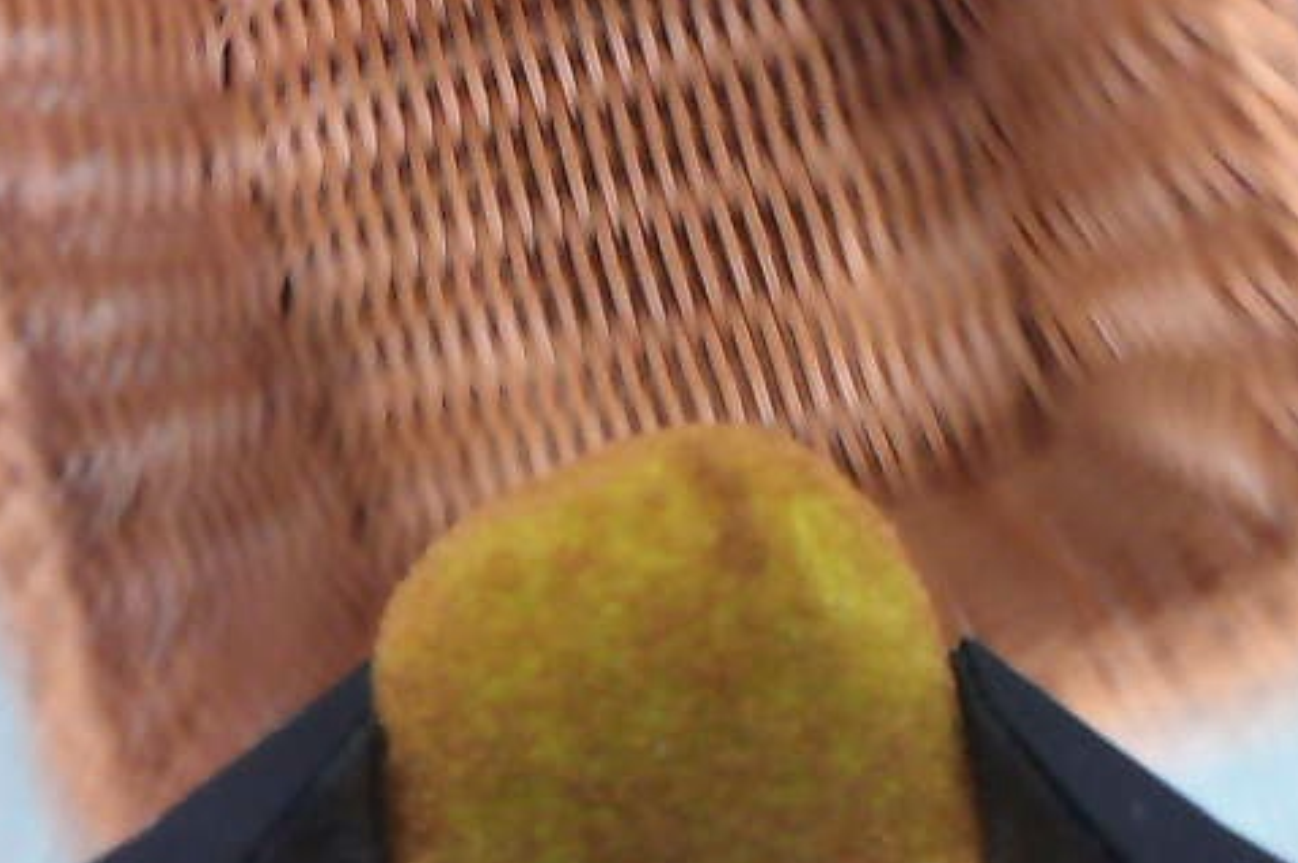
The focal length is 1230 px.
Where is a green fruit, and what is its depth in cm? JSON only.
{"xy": [680, 807], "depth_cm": 10.0}
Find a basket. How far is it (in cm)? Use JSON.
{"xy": [878, 112], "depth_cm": 22.5}
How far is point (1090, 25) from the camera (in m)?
0.187
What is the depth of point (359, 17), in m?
0.229
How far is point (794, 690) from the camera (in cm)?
10.2
